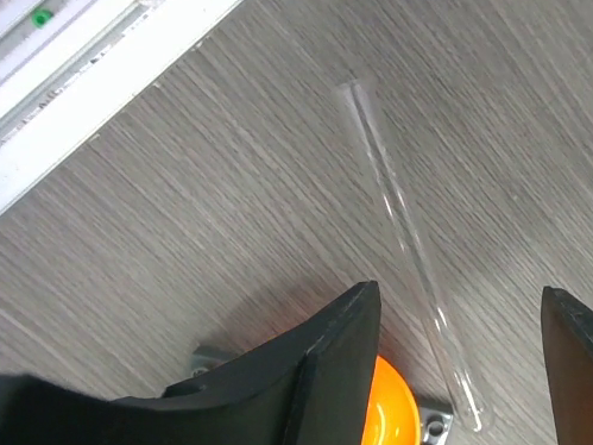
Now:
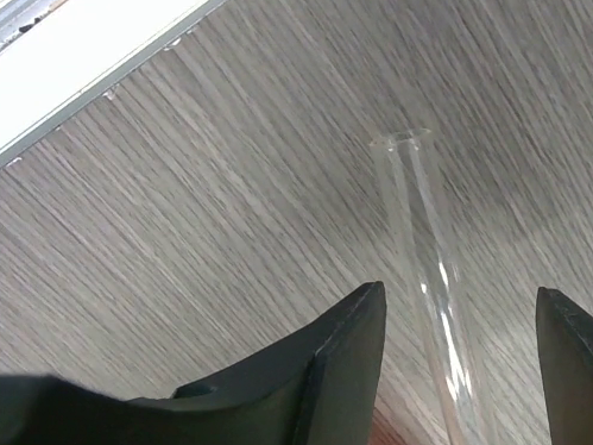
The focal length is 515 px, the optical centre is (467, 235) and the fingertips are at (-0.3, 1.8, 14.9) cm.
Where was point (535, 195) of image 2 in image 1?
[450, 120]
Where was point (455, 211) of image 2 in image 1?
[397, 138]
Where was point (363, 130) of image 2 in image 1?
[326, 88]
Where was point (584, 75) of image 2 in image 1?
[468, 34]
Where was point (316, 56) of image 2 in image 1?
[290, 42]
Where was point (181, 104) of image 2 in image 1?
[204, 85]
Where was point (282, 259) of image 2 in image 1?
[280, 188]
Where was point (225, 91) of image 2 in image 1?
[232, 72]
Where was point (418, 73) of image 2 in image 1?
[358, 45]
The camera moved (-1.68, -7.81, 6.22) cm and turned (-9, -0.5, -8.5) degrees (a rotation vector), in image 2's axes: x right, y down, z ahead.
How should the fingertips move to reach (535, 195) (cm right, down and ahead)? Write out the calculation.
Same point in image 1: (450, 120)
Lens distortion: small
Without the rotation = (450, 120) rotated by (9, 0.5, 8.5) degrees = (478, 31)
Parallax in y = 31 - 195 = -164 px
Pixels from centre = 31 - 235 = -204 px
Depth = (focal length · move down - pixels from centre · move ahead) / parallax = (515 · (-7.81) - (-204) · 6.22) / (-164) = (-4022.15 - (-1268.88)) / (-164) = -2753.27 / (-164) = 16.8 cm
Right of the camera = (x - centre x) · depth / focal length = (535 - 467) · 16.8 / 515 = 2.2 cm
Down from the camera = (y - centre y) · depth / focal length = (195 - 235) · 16.8 / 515 = -1.3 cm
From the fingertips = (right, down, depth) - fingertips = (2.2, -1.3, 16.8) - (-0.3, 1.8, 14.9) = (2.5, -3.1, 1.9) cm
Between the fingers? no
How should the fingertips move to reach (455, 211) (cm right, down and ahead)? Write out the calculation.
Same point in image 1: (397, 138)
Lens distortion: small
Without the rotation = (397, 138) rotated by (9, 0.5, 8.5) degrees = (420, 42)
Parallax in y = 42 - 211 = -169 px
Pixels from centre = 42 - 235 = -193 px
Depth = (focal length · move down - pixels from centre · move ahead) / parallax = (515 · (-7.81) - (-193) · 6.22) / (-169) = (-4022.15 - (-1200.46)) / (-169) = -2821.69 / (-169) = 16.7 cm
Right of the camera = (x - centre x) · depth / focal length = (455 - 467) · 16.7 / 515 = -0.4 cm
Down from the camera = (y - centre y) · depth / focal length = (211 - 235) · 16.7 / 515 = -0.8 cm
From the fingertips = (right, down, depth) - fingertips = (-0.4, -0.8, 16.7) - (-0.3, 1.8, 14.9) = (-0.1, -2.6, 1.8) cm
Between the fingers? no
